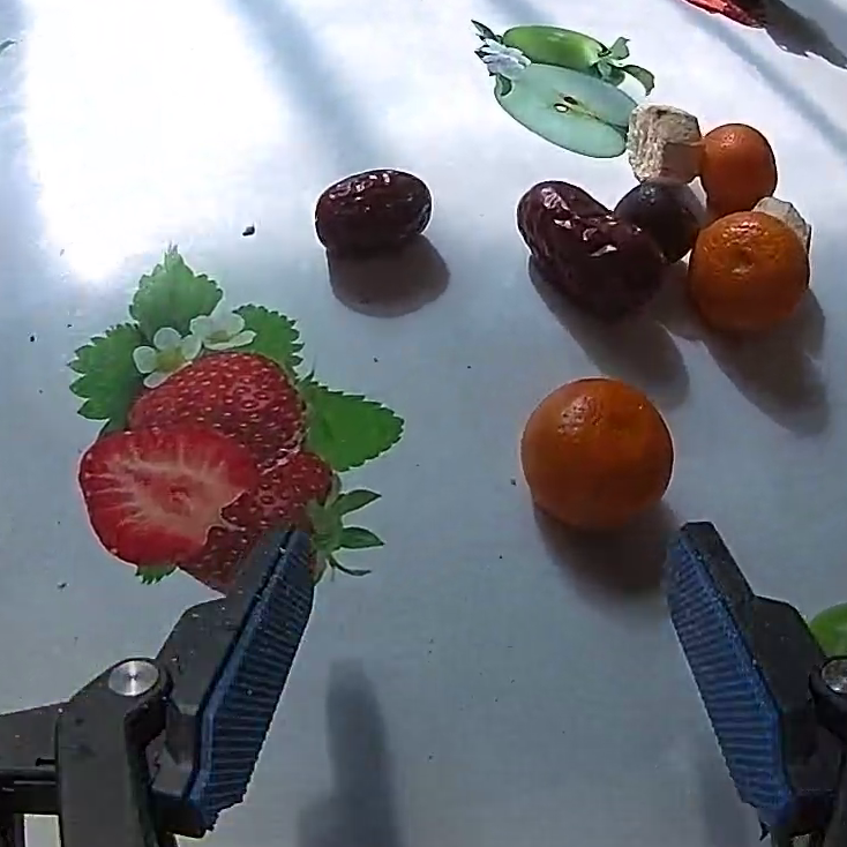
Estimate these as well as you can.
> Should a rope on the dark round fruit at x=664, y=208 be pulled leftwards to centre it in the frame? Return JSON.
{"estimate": "yes"}
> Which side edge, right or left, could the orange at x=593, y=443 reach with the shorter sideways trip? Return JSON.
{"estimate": "right"}
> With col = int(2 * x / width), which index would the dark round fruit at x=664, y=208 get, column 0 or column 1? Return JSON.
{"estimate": "column 1"}
